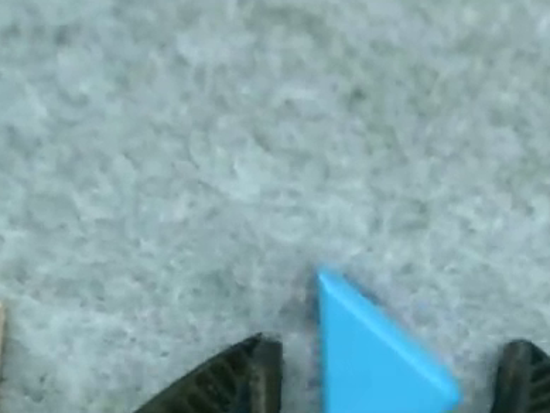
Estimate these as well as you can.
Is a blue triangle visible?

Yes.

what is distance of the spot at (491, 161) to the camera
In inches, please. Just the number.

4.2

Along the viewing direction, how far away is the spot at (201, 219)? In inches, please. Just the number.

4.5

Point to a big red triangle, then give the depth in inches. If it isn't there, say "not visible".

not visible

